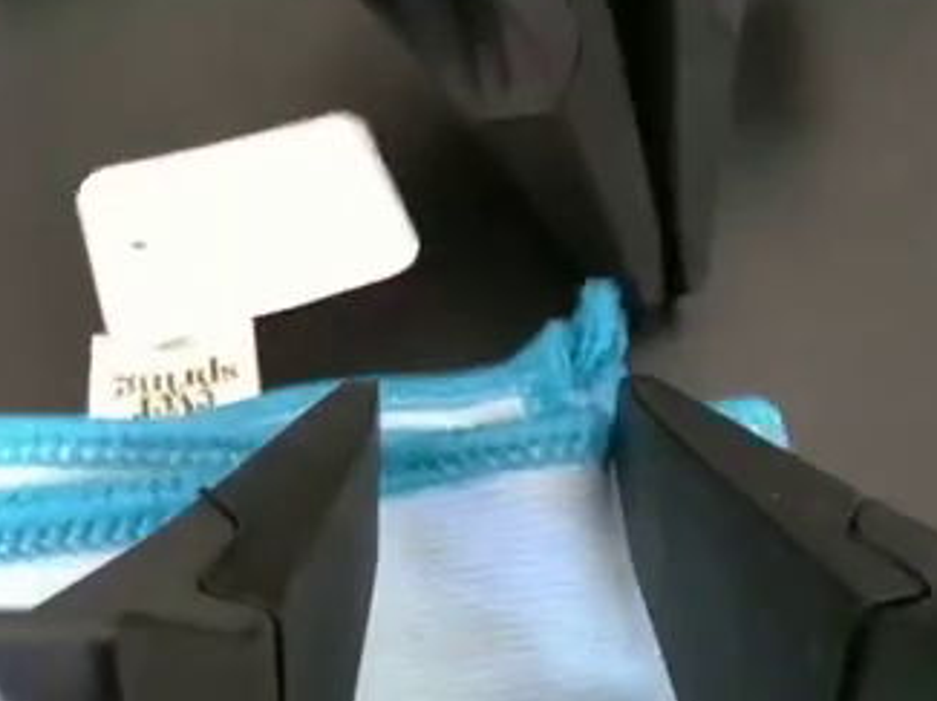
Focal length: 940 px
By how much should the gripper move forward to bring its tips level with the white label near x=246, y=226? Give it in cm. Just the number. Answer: 5.4
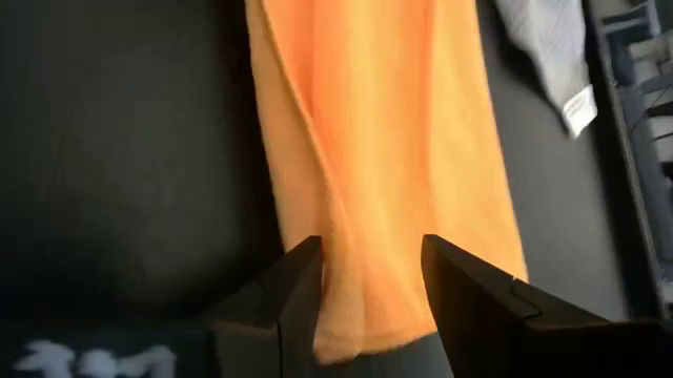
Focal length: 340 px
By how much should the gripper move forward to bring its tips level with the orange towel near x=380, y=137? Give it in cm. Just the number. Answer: 4.0
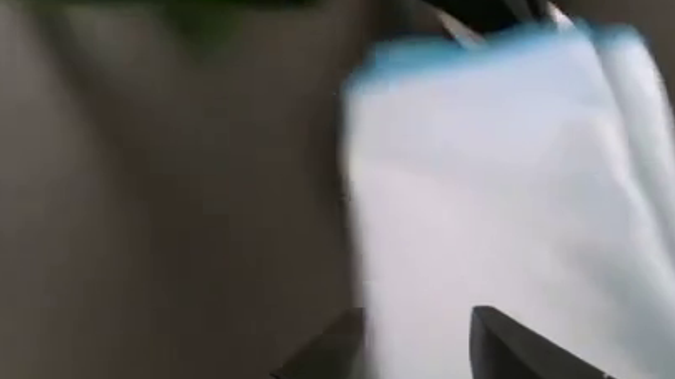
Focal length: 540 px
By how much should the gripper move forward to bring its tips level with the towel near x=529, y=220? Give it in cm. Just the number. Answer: 7.6
